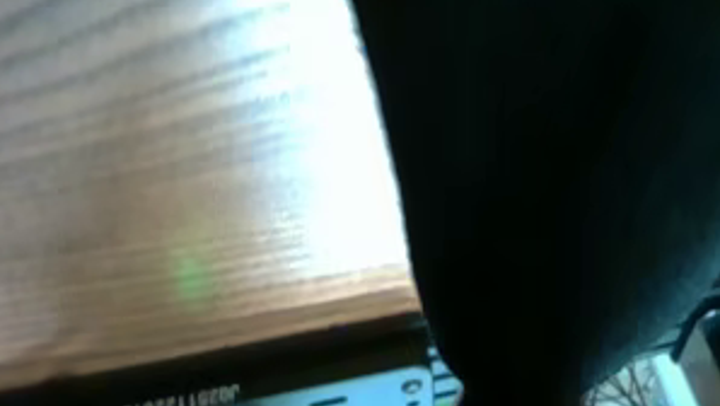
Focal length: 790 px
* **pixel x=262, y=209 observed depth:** 28.9 centimeters
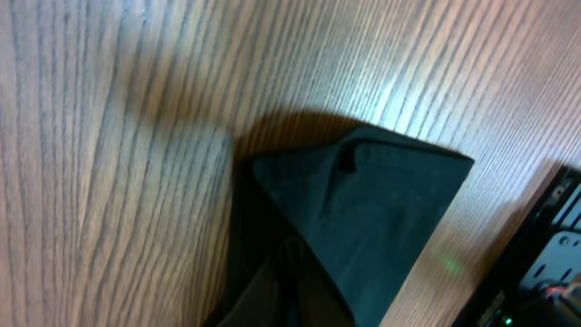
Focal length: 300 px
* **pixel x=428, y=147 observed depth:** 22.1 centimeters
